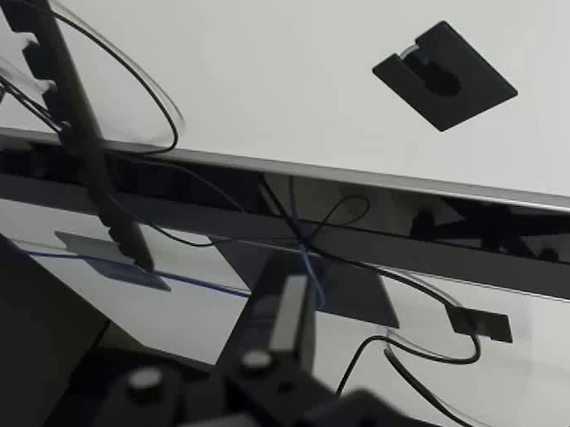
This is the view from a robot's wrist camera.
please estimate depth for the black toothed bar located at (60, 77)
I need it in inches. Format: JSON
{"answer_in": 24.2}
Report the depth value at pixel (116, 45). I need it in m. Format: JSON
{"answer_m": 0.553}
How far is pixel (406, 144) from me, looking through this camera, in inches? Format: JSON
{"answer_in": 19.7}
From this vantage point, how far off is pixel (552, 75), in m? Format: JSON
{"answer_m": 0.384}
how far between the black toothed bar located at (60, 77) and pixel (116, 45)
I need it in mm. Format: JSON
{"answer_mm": 93}
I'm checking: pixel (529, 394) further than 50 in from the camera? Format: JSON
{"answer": false}
